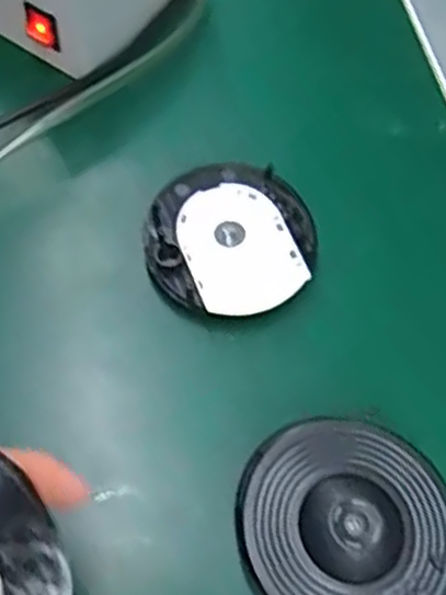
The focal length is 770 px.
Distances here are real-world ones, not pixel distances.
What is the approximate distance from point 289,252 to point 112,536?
0.178 meters

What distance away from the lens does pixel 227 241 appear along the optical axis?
0.445m

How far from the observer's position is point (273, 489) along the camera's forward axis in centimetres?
37.3

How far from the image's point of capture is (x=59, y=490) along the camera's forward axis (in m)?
0.239

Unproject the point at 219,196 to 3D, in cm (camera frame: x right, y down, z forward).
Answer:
(-0.2, -5.9, 45.0)

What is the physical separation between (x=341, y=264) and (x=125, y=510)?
205mm

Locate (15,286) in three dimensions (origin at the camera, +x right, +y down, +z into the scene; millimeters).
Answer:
(-125, -7, 457)

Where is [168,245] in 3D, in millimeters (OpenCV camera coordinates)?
(-31, -29, 432)

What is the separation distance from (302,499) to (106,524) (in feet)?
0.327

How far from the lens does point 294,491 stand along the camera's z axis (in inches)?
14.68

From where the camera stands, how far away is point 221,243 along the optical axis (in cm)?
44.2

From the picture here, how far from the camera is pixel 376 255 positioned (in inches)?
19.70

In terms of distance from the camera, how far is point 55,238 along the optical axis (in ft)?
1.514

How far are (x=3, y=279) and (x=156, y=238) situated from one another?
0.329 feet

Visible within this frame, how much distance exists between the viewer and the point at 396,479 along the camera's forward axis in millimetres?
377

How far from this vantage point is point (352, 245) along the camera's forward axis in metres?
0.500
